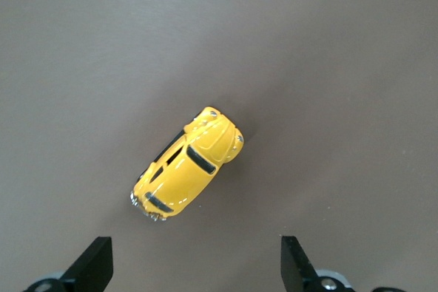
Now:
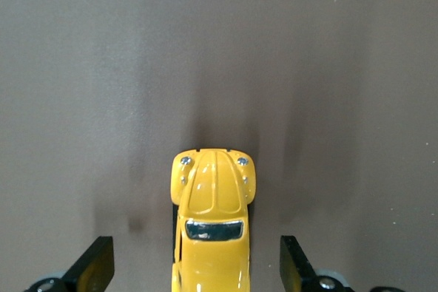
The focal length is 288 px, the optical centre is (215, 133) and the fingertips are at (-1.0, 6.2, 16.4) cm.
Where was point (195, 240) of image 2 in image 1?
[187, 158]
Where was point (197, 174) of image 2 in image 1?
[213, 126]
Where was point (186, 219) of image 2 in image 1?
[189, 144]
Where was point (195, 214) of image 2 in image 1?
[197, 146]
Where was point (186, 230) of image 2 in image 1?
[186, 149]
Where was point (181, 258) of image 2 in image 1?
[170, 161]
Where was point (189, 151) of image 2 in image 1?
[217, 111]
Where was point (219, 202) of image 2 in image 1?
[212, 149]
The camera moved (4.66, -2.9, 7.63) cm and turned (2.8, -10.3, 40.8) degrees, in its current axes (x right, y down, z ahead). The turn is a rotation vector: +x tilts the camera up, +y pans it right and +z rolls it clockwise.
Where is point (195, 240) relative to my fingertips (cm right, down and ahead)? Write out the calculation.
In image 1: (187, 158)
Lens distortion: small
With the camera's turn undone = (187, 158) rotated by (-2.8, 10.3, -40.8) degrees = (263, 166)
Shift in y = 166 - 240 = -74 px
Pixels from centre = 166 - 133 = 33 px
Depth = (focal length · move down - pixels from centre · move ahead) / shift = (288 · (-2.9) - 33 · 7.63) / (-74) = (-835.2 - 251.79) / (-74) = -1086.99 / (-74) = 14.7 cm
Right of the camera = (x - centre x) · depth / focal length = (195 - 215) · 14.7 / 288 = -1.0 cm
Down from the camera = (y - centre y) · depth / focal length = (240 - 133) · 14.7 / 288 = 5.5 cm
From the fingertips = (right, down, depth) - fingertips = (-1.0, 5.5, 14.7) - (-1.0, 6.2, 16.4) = (0.0, -0.7, -1.7) cm
Between the fingers? yes
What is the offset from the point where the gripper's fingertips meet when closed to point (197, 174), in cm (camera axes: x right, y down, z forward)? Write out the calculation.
In image 1: (213, 126)
Lens distortion: small
With the camera's turn undone = (213, 126) rotated by (-2.8, 10.3, -40.8) degrees = (262, 124)
Shift in x = 262 - 197 = 65 px
Pixels from centre = 262 - 215 = 47 px
Depth = (focal length · move right - pixels from centre · move ahead) / shift = (288 · 4.66 - 47 · 7.63) / 65 = (1342.08 - 358.61) / 65 = 983.47 / 65 = 15.1 cm
Right of the camera = (x - centre x) · depth / focal length = (197 - 215) · 15.1 / 288 = -0.9 cm
Down from the camera = (y - centre y) · depth / focal length = (174 - 133) · 15.1 / 288 = 2.1 cm
From the fingertips = (right, down, depth) - fingertips = (-0.9, 2.1, 15.1) - (-1.0, 6.2, 16.4) = (0.1, -4.1, -1.3) cm
Between the fingers? no
